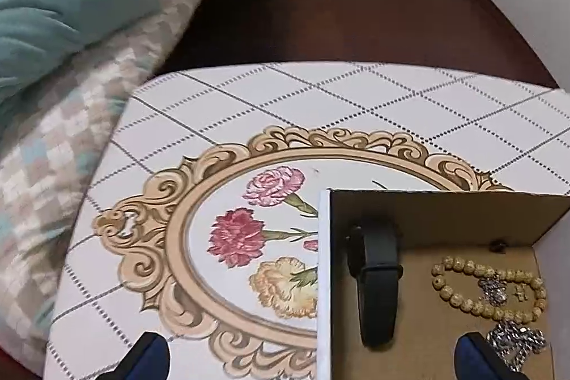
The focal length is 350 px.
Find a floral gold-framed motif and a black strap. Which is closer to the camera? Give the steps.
Floral gold-framed motif: at (216, 245), depth ≈ 25.6 cm
Black strap: at (374, 266), depth ≈ 18.6 cm
Comparison: 18.6 < 25.6
Closer: black strap
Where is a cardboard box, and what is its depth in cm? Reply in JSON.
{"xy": [408, 378], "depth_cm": 20.5}
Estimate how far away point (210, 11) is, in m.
1.265
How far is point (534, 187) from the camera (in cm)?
27.3
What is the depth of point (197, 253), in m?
0.253
